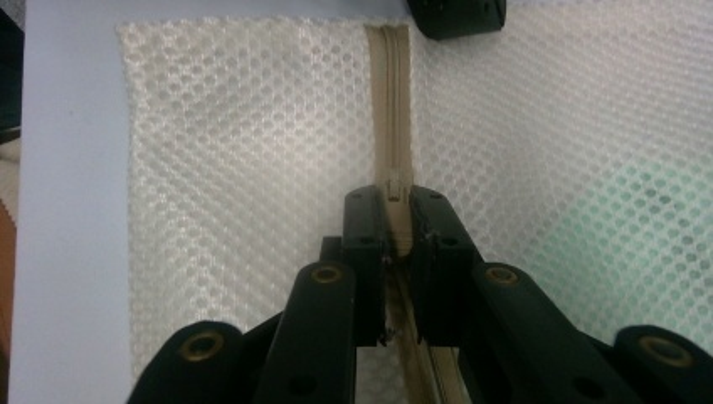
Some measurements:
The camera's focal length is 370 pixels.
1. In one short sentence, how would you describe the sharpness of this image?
The image is somewhat soft and lacks fine detail.
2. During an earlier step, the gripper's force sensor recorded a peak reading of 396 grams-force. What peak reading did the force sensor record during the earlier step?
396 grams-force
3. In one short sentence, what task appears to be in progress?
The gripper appears to be opening or closing a zipper on a white mesh item.
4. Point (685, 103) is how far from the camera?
around 5.0 inches
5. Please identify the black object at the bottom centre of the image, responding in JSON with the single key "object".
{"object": "robotic gripper"}
